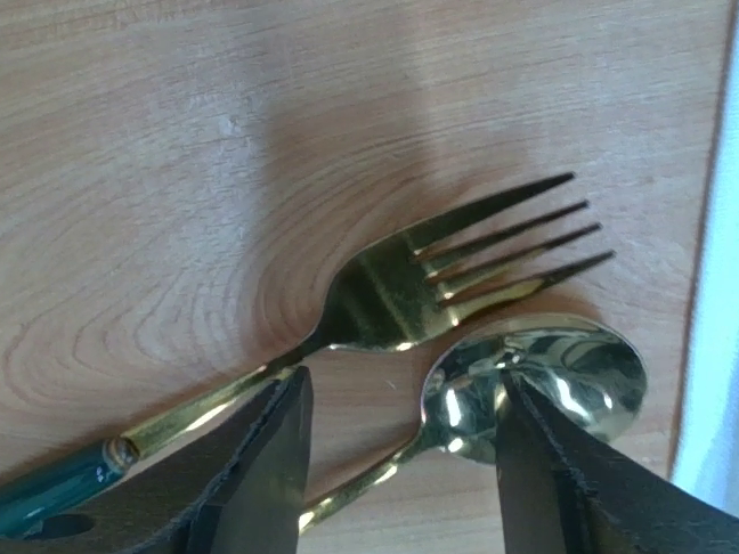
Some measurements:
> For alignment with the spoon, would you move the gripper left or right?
Right
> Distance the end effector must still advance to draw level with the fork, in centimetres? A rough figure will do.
About 2 centimeters
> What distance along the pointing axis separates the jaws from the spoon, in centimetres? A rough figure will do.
About 1 centimeter
